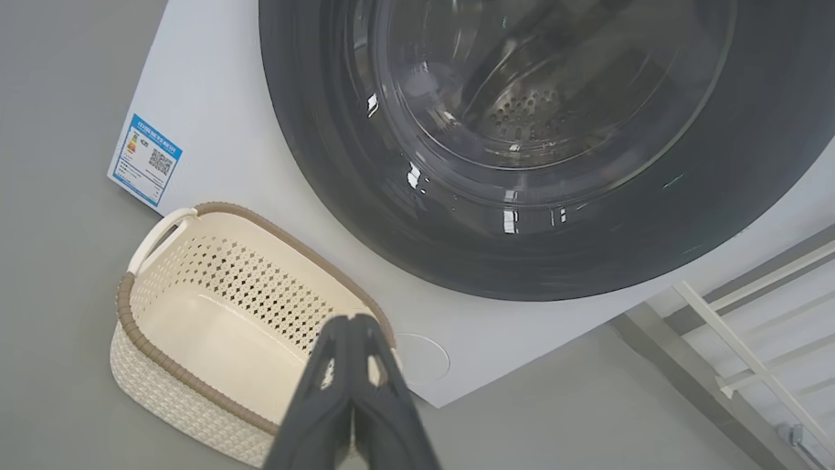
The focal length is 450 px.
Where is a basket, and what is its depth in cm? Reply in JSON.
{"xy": [228, 297], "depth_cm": 59.8}
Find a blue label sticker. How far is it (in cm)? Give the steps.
Pixel: (147, 160)
Edge pixels: (122, 149), (171, 172)
Span in pixels = √((171 - 122)² + (172 - 149)²) = 54 px
Real span ≈ 7.0 cm
Depth = focal length · real span / span in pixels = 450 · 7.0 / 54 = 58.3 cm
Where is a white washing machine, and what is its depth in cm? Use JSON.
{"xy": [512, 108], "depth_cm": 43.0}
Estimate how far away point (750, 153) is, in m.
0.35
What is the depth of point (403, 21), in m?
0.41
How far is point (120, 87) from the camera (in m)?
0.71
